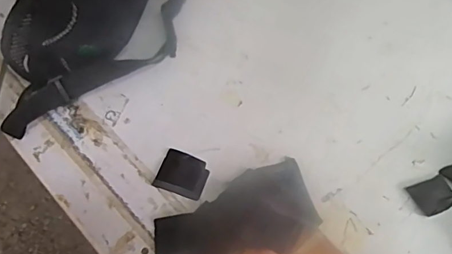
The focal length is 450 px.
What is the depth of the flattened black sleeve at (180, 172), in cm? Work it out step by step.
Edges: (160, 166), (205, 185)
True span ≈ 5.4 cm
Span in pixels = √((205 − 160)² + (185 − 166)²) = 49 px
Distance = focal length × true span ÷ span in pixels = 450 × 5.4 ÷ 49 = 49.6 cm
